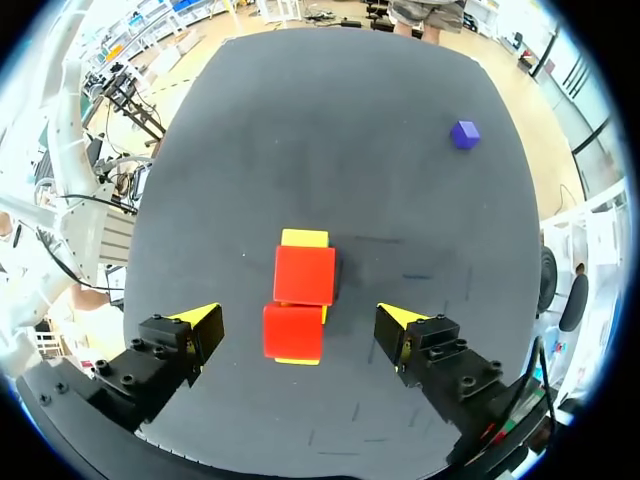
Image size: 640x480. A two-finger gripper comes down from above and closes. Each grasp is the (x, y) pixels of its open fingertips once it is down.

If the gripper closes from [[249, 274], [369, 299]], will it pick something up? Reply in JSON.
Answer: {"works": true}

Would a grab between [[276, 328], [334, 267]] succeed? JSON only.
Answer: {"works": false, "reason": "too_narrow"}

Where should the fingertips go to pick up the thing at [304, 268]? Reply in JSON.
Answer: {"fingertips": [[263, 293], [348, 304]]}

